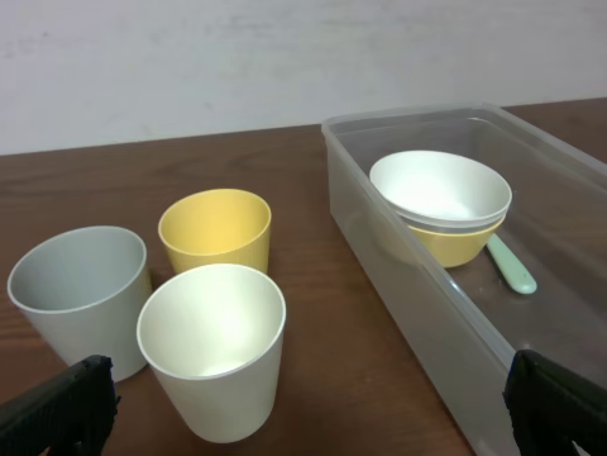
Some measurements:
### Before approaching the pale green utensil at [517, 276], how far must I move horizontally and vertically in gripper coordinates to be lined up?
right: 17.8 centimetres; down: 11.2 centimetres

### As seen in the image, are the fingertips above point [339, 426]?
yes

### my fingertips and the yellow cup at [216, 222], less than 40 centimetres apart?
yes

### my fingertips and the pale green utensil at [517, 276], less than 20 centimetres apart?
no

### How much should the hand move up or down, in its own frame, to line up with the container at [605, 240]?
down: 7.2 centimetres

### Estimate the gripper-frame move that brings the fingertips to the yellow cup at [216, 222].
left: 6.6 centimetres; down: 6.2 centimetres; forward: 21.5 centimetres

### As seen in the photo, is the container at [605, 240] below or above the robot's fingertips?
above

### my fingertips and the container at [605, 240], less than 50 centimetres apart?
yes

